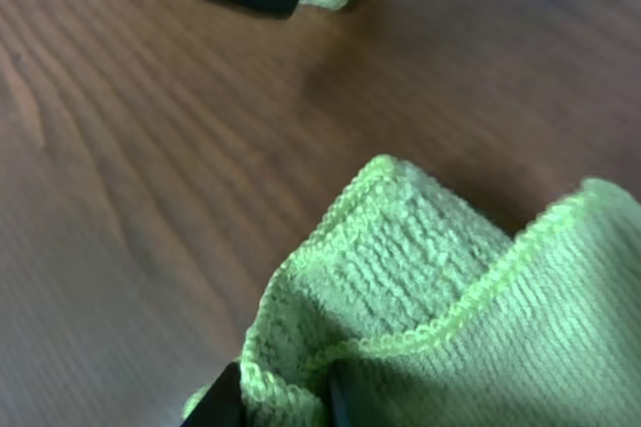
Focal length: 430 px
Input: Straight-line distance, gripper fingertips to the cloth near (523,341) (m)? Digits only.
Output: 0.071
